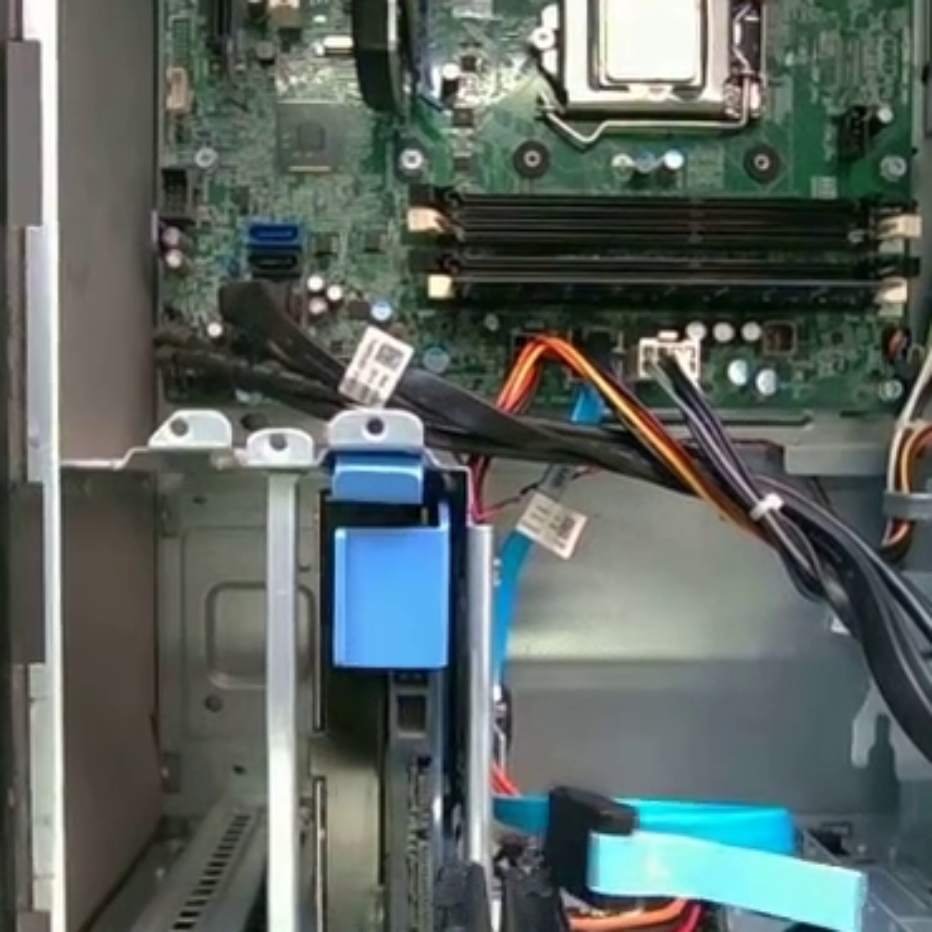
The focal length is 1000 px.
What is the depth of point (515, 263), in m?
0.315
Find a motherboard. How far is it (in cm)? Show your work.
Location: (608, 124)
Endpoints: (162, 157), (913, 157)
Size in pixels = 913 − 162 = 751 px
Real size ≈ 24.5 cm
Distance = focal length × real size ÷ size in pixels = 1000 × 24.5 ÷ 751 = 32.6 cm
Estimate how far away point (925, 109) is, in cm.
33.5
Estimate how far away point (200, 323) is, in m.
0.321
